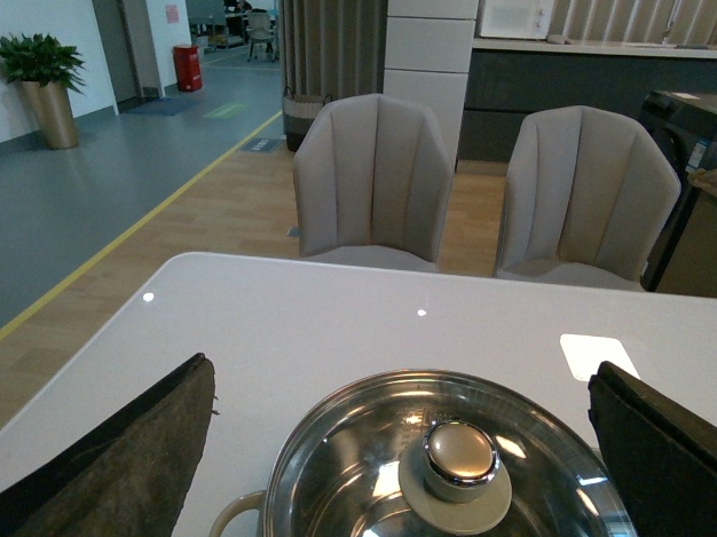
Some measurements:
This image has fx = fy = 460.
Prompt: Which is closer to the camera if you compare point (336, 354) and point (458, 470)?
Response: Point (458, 470)

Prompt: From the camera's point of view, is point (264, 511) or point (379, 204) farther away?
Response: Point (379, 204)

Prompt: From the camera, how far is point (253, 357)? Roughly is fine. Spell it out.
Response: Sixty-three centimetres

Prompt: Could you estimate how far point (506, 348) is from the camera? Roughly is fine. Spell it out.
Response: Sixty-six centimetres

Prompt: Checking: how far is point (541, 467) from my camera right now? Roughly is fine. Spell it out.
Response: Thirty-five centimetres

